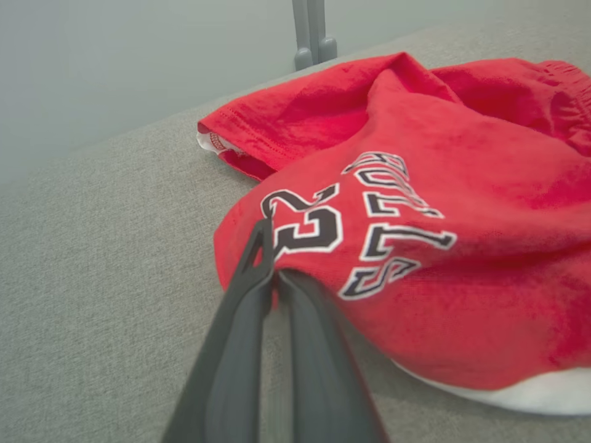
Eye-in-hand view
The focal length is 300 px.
Operator: Estimate the extra distance from the camera to the surface at (309, 29) compared with the surface at (440, 154). Report lengths in inches.
Robot: The distance from the camera to the surface at (309, 29) exceeds that to the surface at (440, 154) by 15.8 inches.
Operator: In terms of depth, which comes first from the camera: the surface at (87, 222) or the surface at (451, 168)?
Robot: Measured from the camera, the closer of the surface at (87, 222) and the surface at (451, 168) is the surface at (451, 168).
Operator: Depth ordering question: the surface at (276, 141) in front of the surface at (192, 154) relative to the camera?
Robot: Yep
Operator: What is the distance between the camera and the surface at (143, 394) (inches)?
Robot: The z-distance from the camera to the surface at (143, 394) is 5.5 inches.
